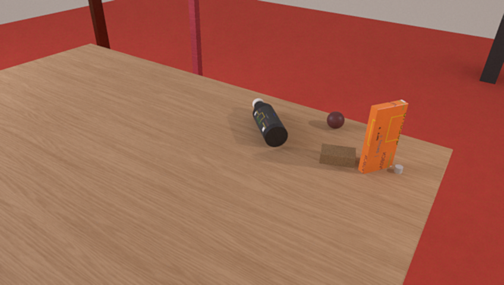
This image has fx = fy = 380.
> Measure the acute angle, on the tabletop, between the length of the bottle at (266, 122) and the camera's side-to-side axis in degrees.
77 deg
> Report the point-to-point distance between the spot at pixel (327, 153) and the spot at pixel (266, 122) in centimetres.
15.5 centimetres
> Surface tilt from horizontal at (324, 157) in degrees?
89 deg
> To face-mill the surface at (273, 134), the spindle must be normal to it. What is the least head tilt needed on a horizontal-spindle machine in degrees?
0 deg
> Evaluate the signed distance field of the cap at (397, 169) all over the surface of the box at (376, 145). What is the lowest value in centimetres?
1.0 centimetres
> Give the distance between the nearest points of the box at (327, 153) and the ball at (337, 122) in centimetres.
9.9 centimetres
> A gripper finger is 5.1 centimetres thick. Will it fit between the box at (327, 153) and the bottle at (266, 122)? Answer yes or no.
yes
